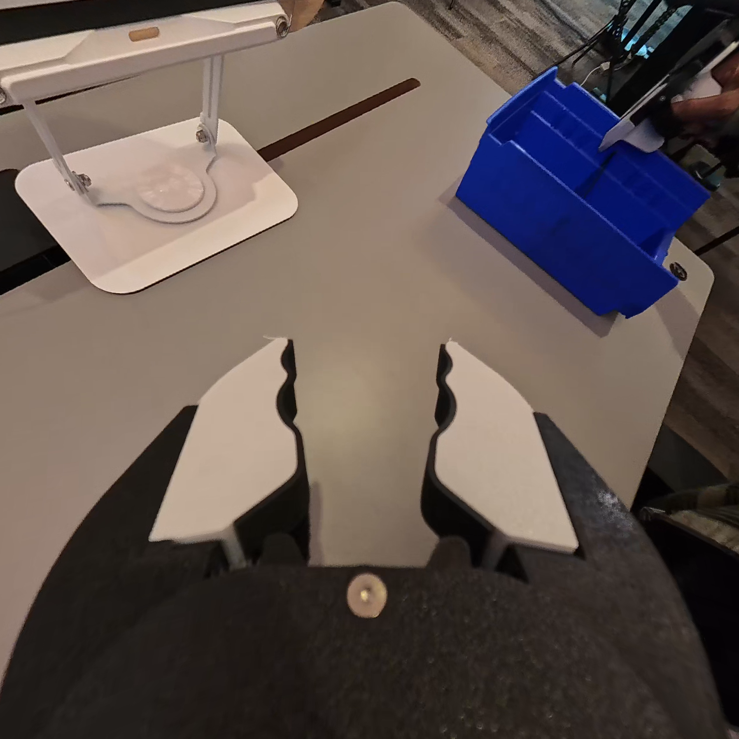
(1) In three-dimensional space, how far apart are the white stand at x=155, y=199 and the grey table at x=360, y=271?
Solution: 21.9cm
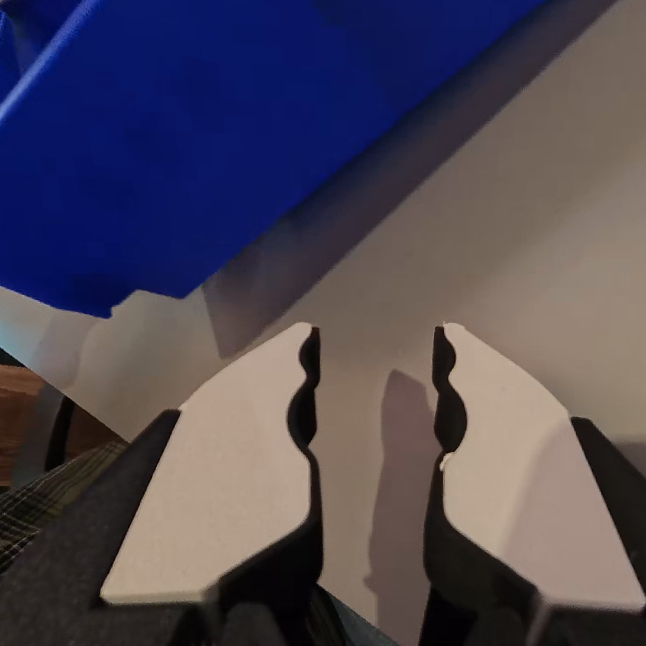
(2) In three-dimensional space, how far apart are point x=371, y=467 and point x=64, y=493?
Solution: 32.5cm
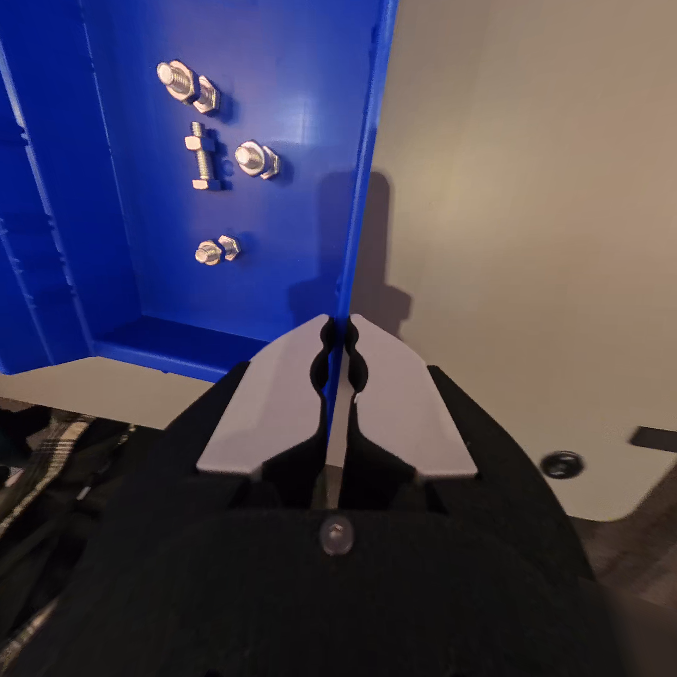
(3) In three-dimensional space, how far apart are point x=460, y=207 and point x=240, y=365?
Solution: 17.2cm
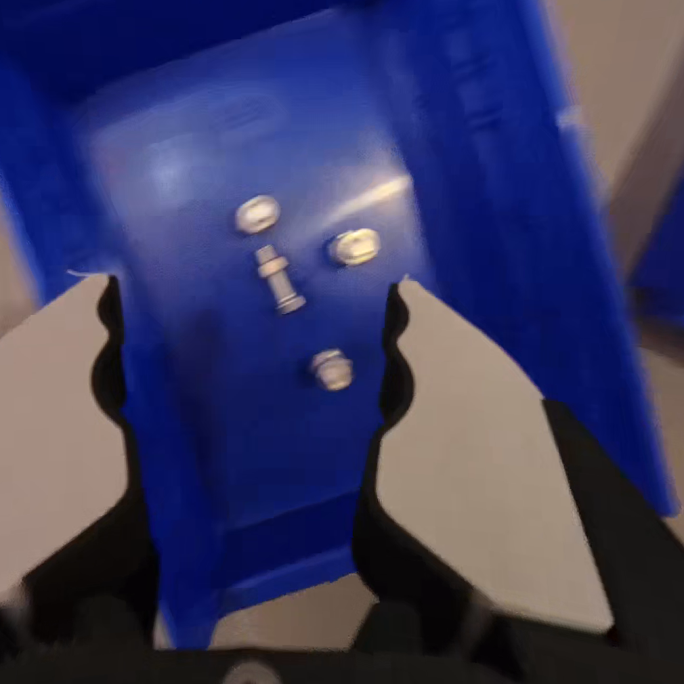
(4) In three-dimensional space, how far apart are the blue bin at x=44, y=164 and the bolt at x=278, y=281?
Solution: 12.8cm
